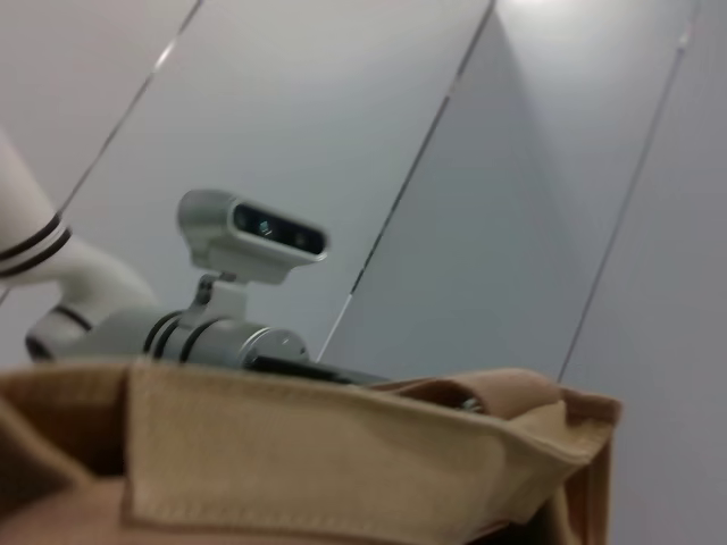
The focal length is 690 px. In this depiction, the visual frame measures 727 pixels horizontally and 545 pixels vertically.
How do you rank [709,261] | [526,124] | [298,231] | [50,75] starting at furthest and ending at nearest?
[526,124] > [50,75] > [709,261] > [298,231]

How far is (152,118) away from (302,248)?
23.10 inches

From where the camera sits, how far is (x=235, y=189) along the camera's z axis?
954 millimetres

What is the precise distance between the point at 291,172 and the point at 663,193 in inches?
20.16

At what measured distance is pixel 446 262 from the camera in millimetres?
947

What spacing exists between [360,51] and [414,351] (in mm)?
496

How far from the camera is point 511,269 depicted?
33.67 inches

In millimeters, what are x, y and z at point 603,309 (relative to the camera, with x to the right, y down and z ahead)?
(246, 37, 730)

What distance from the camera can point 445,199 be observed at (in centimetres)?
101.7

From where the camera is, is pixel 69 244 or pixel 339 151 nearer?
pixel 69 244

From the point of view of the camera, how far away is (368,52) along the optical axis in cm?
110.1

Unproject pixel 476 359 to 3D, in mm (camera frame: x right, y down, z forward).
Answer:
(126, 103, 825)

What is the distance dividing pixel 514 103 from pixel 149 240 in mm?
546

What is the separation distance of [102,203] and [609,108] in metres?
0.634

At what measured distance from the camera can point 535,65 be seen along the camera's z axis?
1.012m

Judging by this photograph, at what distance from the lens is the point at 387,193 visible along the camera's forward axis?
44.22 inches

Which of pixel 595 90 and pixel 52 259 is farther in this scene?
pixel 595 90

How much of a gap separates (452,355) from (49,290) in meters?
0.483

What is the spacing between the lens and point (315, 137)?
1037 mm

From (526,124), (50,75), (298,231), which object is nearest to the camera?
(298,231)

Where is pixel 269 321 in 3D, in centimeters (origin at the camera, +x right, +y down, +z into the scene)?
(-14.6, 6.9, 98.8)

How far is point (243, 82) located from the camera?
963 mm
